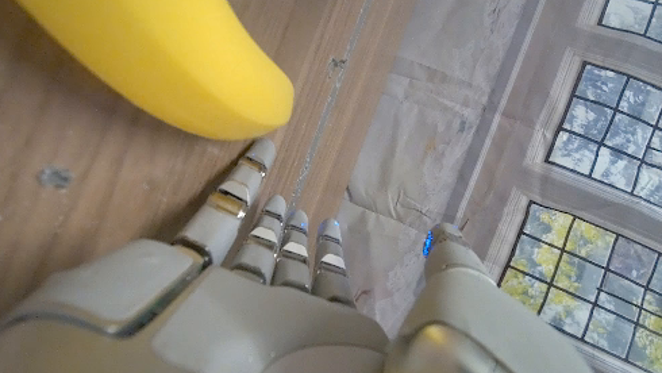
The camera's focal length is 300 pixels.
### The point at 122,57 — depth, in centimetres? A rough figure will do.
Close to 7 centimetres.

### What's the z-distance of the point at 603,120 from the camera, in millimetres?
502 millimetres.

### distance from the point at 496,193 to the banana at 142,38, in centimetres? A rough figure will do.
I'd say 54 centimetres.

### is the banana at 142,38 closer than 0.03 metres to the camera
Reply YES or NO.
NO

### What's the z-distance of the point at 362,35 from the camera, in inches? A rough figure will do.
Estimated at 13 inches.

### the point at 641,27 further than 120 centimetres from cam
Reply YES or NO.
NO

